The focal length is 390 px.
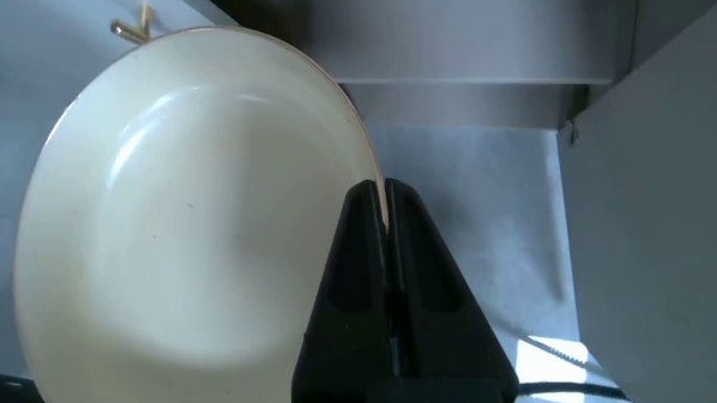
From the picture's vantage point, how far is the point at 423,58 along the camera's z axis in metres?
0.45

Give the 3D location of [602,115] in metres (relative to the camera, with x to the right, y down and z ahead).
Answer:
(0.304, -0.107, 0.491)

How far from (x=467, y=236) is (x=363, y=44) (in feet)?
1.67

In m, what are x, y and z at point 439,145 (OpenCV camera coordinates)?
(0.172, -0.119, 0.843)

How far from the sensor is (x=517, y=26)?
1.389 ft

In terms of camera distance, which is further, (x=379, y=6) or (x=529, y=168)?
(x=529, y=168)

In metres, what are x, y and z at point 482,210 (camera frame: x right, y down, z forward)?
(0.261, 0.019, 0.830)

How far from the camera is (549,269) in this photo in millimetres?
805

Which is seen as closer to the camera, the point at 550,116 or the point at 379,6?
the point at 379,6

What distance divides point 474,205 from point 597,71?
447 millimetres

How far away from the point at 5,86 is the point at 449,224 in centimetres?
79.9

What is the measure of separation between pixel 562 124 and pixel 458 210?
27.0cm

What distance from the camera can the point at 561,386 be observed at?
31.94 inches

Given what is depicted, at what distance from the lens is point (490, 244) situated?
0.83 meters

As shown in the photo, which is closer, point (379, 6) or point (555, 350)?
point (379, 6)

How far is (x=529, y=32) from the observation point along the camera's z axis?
420 mm

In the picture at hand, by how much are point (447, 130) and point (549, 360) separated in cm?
52.7

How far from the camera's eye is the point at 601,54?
40.8cm

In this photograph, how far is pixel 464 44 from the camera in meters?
0.44

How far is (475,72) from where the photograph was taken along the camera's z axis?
0.44m

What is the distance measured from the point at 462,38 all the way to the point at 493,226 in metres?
0.48
